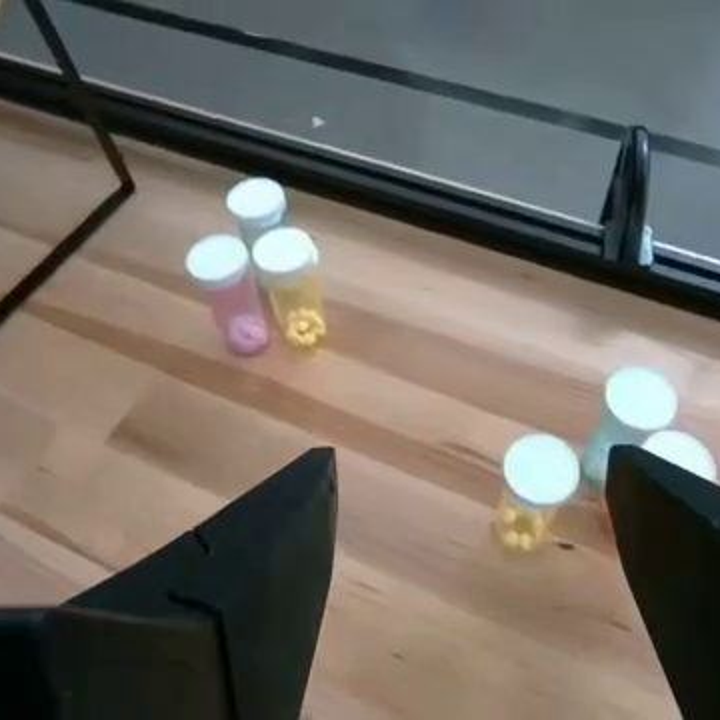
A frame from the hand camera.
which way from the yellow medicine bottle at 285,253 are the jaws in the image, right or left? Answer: Right
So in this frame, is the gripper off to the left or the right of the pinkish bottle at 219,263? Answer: Right
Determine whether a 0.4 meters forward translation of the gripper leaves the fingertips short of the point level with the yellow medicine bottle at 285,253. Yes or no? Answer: No
